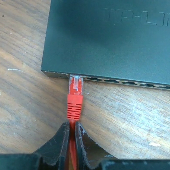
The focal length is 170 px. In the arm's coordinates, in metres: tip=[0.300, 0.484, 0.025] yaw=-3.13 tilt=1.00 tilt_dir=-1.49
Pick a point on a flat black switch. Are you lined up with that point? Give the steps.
Flat black switch: at (126, 39)
Spot straight below the gripper: (72, 126)
Error right in the picture ≈ 0.045 m
Error up in the picture ≈ 0.066 m
Picture right, in the arm's axes = (cos(yaw), sin(yaw)) = (cos(-3.13), sin(-3.13)) = (-1.000, -0.012)
Picture up, in the arm's axes = (-sin(yaw), cos(yaw)) = (0.012, -1.000)
Move = error right · picture right + error up · picture up = 0.045 · (-1.000, -0.012) + 0.066 · (0.012, -1.000) = (-0.044, -0.067) m
Target = tip + move = (0.300, 0.484) + (-0.044, -0.067) = (0.256, 0.417) m
Distance to move = √((-0.044)² + (-0.067)²) = 0.080 m
Lined up (within 0.02 m)? 0.080 ≥ 0.02, so no
